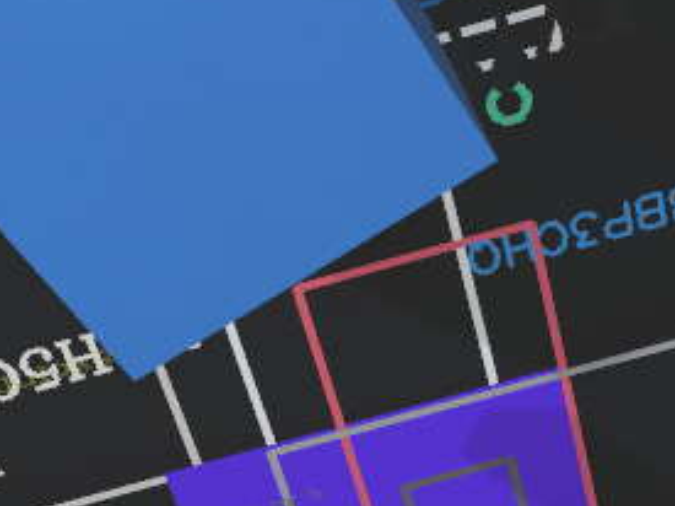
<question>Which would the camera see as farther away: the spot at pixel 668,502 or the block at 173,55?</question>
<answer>spot at pixel 668,502</answer>
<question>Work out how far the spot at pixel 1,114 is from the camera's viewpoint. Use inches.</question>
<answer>4.1</answer>
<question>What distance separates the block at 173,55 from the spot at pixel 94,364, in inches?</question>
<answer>2.5</answer>
